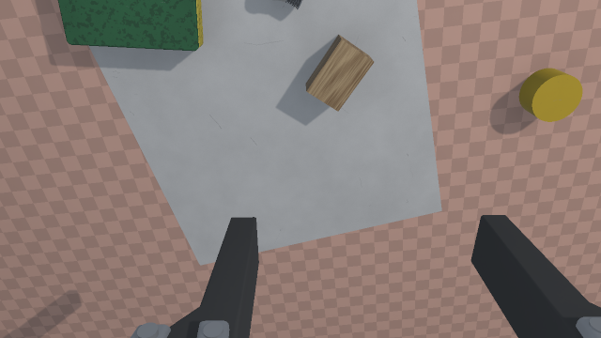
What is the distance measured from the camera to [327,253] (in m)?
0.470

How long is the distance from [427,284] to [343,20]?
1.094 ft

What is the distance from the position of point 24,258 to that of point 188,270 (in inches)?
7.41

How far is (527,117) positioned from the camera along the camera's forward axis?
394 millimetres

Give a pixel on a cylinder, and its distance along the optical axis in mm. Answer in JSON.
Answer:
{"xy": [550, 94], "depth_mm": 358}

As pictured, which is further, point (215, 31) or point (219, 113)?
point (219, 113)

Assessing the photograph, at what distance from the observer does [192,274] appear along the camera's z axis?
48.2 centimetres

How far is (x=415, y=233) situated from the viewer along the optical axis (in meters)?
0.459

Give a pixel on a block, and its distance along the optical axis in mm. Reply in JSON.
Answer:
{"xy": [338, 73], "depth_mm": 344}

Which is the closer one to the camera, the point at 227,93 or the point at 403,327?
the point at 227,93

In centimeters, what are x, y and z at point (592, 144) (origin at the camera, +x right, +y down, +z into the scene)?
(29.9, -2.6, 40.9)

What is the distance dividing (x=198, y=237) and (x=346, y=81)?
24.5 centimetres

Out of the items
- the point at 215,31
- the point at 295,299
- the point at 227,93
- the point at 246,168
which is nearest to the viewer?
the point at 215,31

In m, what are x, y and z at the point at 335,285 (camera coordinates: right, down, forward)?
(0.044, 0.145, 0.495)

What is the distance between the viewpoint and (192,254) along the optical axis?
1.533 feet

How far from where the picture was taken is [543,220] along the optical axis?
0.453 m

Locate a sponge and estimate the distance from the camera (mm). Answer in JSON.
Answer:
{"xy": [133, 23], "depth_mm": 321}

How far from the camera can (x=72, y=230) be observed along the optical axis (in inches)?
17.63

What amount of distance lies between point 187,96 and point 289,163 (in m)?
0.120

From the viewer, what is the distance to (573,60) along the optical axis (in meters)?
0.368
